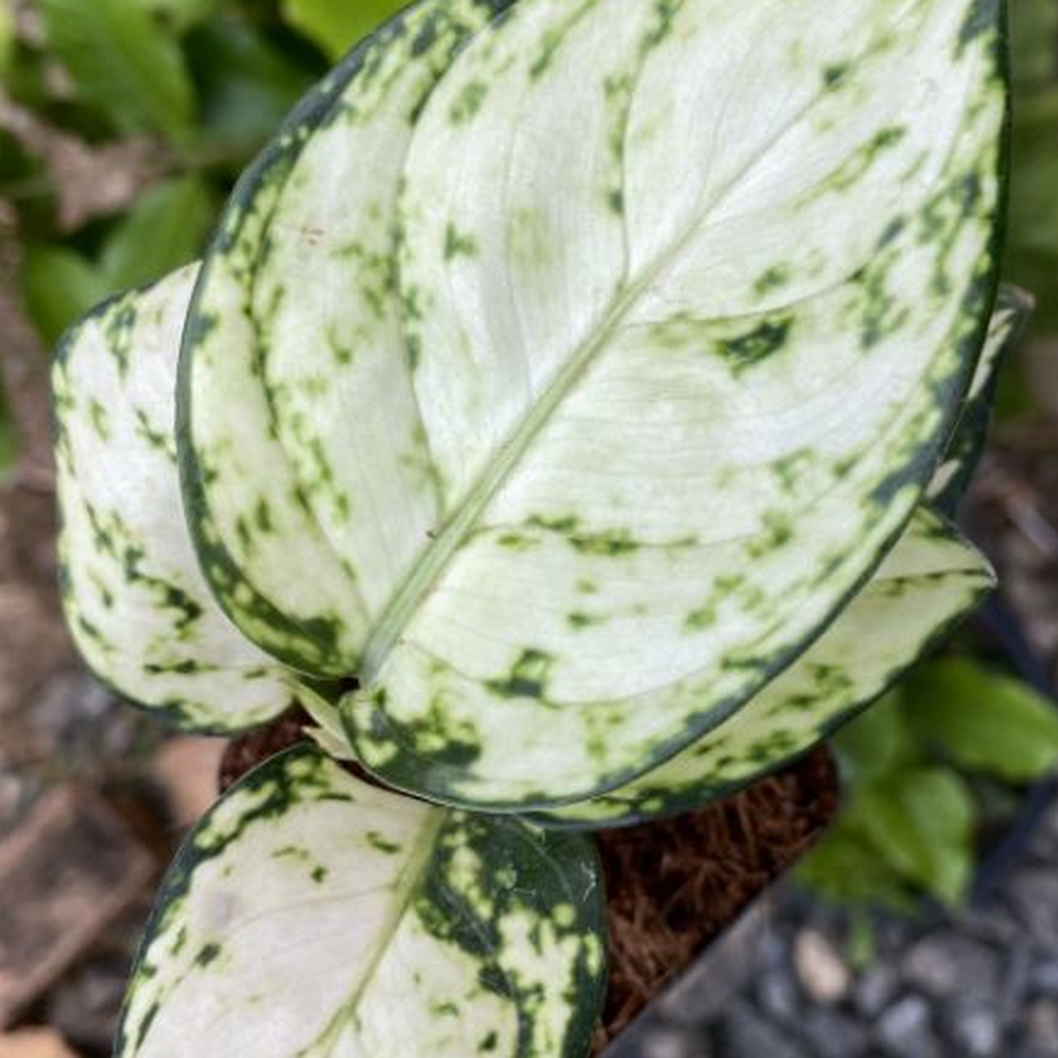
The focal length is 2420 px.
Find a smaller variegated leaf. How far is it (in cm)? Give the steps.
Position in the image: (146, 524)
Endpoints: (98, 311), (190, 727)
Span in pixels = √((190 - 98)² + (727 - 311)²) = 426 px
Real span ≈ 6.6 cm
Depth = focal length · real span / span in pixels = 2420 · 6.6 / 426 = 37.5 cm
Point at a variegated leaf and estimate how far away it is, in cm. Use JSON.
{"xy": [601, 330], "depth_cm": 32.6}
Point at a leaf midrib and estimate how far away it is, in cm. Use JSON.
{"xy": [565, 378], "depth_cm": 33.0}
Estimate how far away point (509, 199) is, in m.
0.328
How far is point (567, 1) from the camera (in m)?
0.323
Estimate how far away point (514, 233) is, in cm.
32.8
